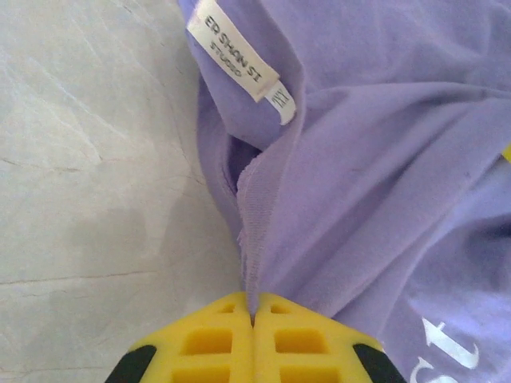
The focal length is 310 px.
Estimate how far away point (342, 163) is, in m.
0.167
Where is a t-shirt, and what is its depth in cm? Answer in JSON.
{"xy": [364, 207], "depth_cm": 16.8}
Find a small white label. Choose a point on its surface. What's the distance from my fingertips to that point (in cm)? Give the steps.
Where the fingertips would meet: pixel (253, 311), depth ≈ 9.3 cm
Small white label: pixel (210, 25), depth ≈ 12.2 cm
Ahead = object depth − fingertip depth = 12.2 − 9.3 = 2.9 cm
Right of the fingertips ≈ -1.7 cm
Down from the fingertips ≈ -10.0 cm
Straight-line distance = √(ahead² + right² + down²) = √(2.9² + (-1.7)² + (-10.0)²) = 10.5 cm
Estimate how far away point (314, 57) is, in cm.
18.3
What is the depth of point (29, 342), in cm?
12.8
